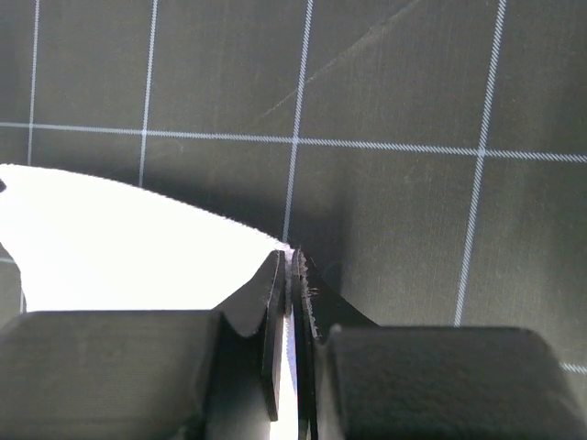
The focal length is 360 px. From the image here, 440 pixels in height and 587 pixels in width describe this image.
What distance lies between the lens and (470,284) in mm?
196

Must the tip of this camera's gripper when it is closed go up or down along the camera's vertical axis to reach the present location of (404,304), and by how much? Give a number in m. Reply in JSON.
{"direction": "down", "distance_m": 0.031}

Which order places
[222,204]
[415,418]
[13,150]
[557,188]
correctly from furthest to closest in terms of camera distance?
1. [13,150]
2. [222,204]
3. [557,188]
4. [415,418]

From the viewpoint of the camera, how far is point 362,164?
0.209m

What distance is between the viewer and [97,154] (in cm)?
25.9

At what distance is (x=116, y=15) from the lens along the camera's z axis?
25.1 cm

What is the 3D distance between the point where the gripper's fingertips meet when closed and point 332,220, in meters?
0.073

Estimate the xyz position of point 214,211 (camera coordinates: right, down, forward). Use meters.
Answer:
(-0.053, -0.005, 0.236)

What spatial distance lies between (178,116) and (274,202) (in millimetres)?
89

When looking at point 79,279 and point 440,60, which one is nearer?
point 440,60

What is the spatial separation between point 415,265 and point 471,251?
0.030 meters

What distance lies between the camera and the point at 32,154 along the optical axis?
0.276 metres

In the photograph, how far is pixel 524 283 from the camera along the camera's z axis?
0.189 metres

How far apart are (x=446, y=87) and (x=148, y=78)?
193 millimetres

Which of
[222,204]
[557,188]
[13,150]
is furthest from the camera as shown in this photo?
[13,150]

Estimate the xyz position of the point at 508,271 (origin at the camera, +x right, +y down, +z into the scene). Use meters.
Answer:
(0.114, 0.028, 0.191)

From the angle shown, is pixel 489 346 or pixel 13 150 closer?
pixel 489 346

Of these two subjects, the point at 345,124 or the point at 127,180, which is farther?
the point at 127,180

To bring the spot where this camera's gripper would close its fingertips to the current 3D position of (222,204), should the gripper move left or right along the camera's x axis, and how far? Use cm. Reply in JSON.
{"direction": "left", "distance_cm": 4.4}

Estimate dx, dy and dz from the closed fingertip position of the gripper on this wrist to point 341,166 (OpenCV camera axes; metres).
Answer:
(0.030, -0.049, 0.063)

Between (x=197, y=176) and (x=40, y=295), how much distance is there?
15.4cm

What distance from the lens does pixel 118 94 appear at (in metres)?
0.253

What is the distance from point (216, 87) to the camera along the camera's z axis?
0.232 meters

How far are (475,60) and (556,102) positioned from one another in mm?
46

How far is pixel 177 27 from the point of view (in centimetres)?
23.8

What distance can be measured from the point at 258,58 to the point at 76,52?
144 millimetres

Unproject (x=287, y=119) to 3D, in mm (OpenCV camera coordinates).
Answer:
(-5, -61, 220)
